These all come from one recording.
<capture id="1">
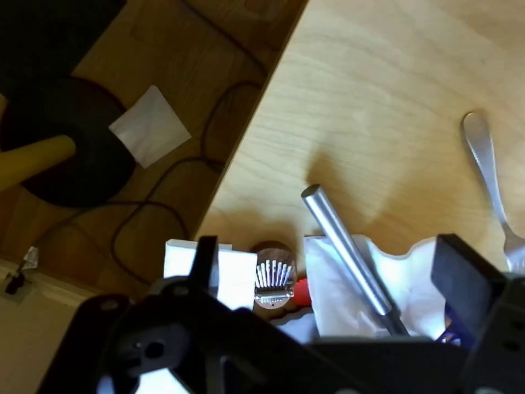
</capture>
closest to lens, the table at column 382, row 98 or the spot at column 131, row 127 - The table at column 382, row 98
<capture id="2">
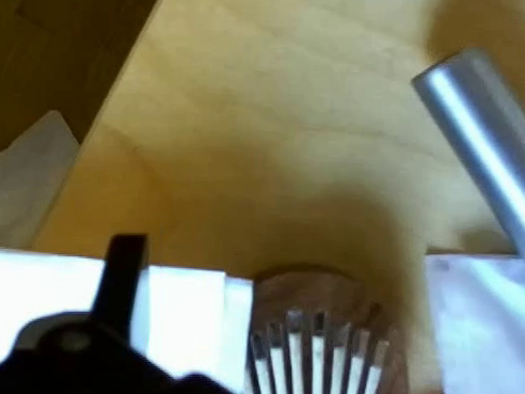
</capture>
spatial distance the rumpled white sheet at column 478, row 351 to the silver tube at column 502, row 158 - 5 centimeters
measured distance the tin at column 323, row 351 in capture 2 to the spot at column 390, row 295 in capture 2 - 3 centimeters
